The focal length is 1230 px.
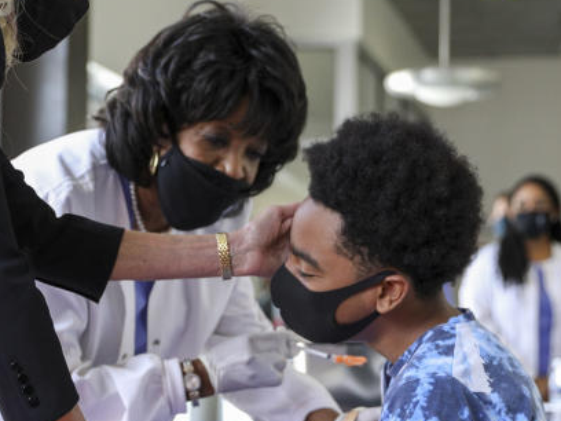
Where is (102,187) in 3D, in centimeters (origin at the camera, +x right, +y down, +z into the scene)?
(-30, -4, 208)

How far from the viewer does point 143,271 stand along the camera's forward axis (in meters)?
1.74

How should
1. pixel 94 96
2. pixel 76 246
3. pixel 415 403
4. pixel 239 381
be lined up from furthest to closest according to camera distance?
pixel 94 96, pixel 239 381, pixel 76 246, pixel 415 403

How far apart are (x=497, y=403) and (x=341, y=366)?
1200 mm

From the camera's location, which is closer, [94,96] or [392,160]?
[392,160]

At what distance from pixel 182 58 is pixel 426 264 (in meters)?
0.80

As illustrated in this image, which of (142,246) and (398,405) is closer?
(398,405)

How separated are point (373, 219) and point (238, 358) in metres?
0.61

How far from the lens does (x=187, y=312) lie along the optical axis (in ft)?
7.19

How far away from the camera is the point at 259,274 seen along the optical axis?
1775 mm

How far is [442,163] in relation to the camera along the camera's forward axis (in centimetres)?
145

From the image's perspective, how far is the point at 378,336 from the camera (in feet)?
4.90

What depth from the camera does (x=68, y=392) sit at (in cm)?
130

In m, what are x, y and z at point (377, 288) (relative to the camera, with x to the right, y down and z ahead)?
(0.11, 0.09, 1.46)

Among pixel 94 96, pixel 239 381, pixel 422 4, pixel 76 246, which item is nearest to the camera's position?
pixel 76 246

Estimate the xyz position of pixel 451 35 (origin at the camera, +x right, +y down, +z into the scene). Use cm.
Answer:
(162, -166, 1176)

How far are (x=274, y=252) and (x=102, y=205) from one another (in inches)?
17.6

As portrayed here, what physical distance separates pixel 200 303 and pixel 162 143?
298 millimetres

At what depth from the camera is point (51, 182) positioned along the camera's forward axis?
1987 mm

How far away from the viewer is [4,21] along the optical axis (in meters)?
1.48

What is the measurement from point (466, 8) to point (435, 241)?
9.67 m

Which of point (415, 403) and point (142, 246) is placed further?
point (142, 246)

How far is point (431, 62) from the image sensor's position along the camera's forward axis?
42.2ft
